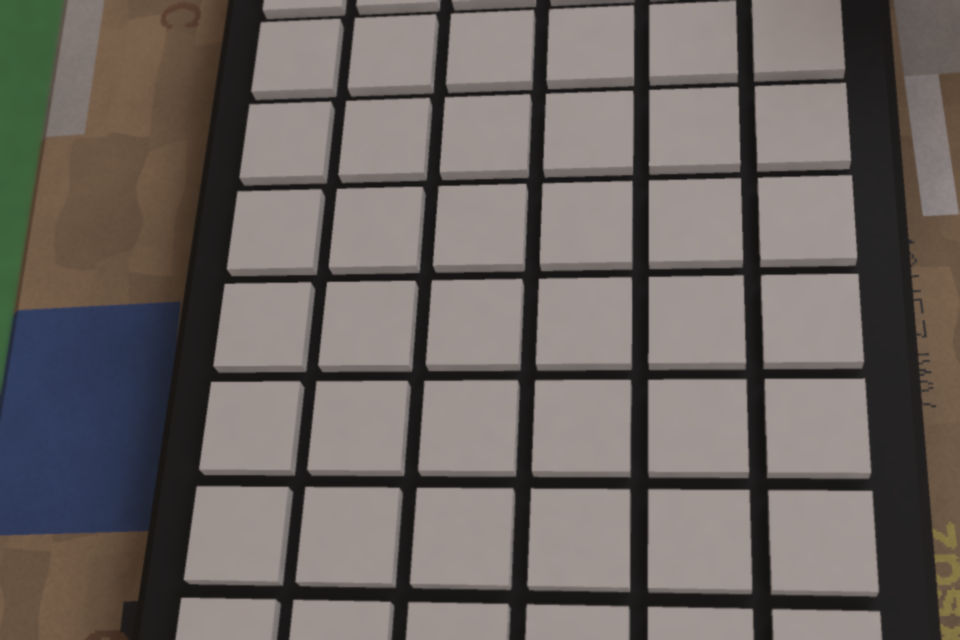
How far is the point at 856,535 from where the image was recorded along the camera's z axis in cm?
21.7

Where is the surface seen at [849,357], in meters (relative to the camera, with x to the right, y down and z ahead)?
(0.061, 0.006, 0.229)

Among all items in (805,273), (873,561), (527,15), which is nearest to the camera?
(873,561)

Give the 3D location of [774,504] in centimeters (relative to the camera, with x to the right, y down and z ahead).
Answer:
(4.7, 2.9, 22.1)

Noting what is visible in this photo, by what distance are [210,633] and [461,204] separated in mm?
86

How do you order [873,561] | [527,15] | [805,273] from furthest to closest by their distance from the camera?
[527,15]
[805,273]
[873,561]

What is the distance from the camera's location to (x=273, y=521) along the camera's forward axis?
23.2cm

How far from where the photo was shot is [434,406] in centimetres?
23.6

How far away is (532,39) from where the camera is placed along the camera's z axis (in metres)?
0.264

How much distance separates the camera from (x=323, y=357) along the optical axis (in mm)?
243

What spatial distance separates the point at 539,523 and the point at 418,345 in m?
0.040

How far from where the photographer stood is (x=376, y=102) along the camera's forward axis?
263mm

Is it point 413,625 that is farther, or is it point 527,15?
point 527,15

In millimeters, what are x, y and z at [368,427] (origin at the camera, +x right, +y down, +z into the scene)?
(-19, 18, 237)

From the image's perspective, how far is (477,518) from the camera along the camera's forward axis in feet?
0.746

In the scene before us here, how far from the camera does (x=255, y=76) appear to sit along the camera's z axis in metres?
0.270

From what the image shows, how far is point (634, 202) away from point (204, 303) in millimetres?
80

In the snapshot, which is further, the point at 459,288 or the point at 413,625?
the point at 459,288

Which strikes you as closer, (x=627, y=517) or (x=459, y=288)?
(x=627, y=517)

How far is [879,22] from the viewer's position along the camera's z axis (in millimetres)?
258

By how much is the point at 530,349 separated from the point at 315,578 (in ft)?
0.174

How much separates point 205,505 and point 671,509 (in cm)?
7.8

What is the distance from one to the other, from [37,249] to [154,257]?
0.083ft
